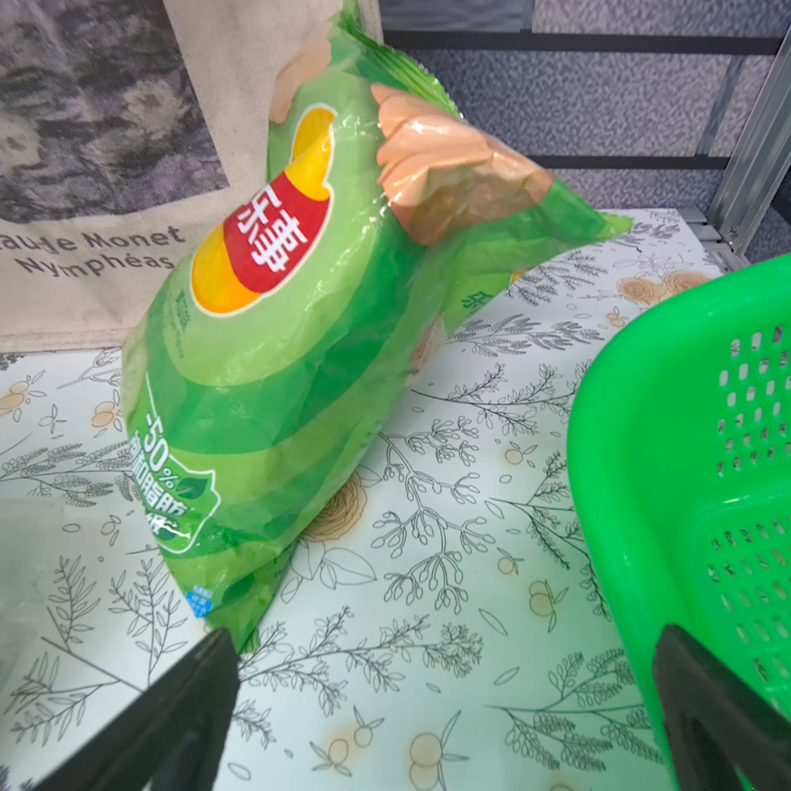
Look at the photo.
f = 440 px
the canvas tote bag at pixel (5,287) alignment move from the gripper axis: 25.5 centimeters left; 2.7 centimeters up
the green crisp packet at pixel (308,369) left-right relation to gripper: Left
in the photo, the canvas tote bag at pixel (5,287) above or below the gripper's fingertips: Above
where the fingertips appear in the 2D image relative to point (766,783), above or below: Above
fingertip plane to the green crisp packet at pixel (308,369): 6.7 centimeters
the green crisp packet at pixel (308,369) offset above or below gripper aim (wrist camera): 3.2 centimeters up
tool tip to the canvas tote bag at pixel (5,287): 32.0 centimeters
